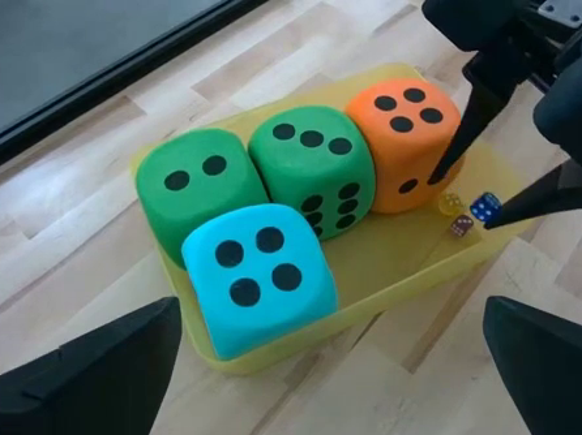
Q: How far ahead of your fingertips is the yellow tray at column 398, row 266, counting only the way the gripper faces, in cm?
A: 22
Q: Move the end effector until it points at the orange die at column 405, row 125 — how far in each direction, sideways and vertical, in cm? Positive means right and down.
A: (7, -3)
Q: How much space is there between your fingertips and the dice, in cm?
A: 19
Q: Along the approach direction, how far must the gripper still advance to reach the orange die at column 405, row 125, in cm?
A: 22
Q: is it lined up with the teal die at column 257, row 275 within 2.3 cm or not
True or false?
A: False
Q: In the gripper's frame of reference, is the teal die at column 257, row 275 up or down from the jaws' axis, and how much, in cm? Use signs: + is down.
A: 5
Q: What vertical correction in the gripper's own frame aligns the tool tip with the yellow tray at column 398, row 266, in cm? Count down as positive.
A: 8
